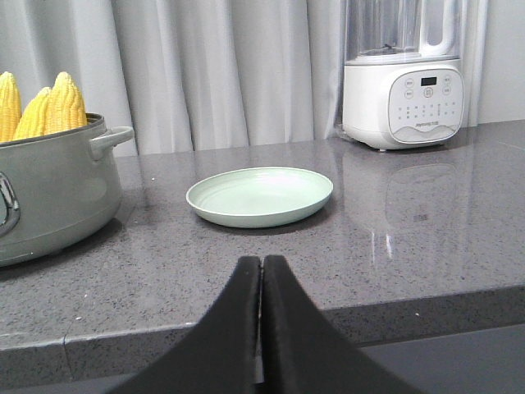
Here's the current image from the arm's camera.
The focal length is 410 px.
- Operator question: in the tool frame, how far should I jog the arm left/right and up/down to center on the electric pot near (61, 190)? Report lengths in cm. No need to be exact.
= 21 left, 9 down
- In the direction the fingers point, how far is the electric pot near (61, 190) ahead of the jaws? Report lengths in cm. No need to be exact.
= 30
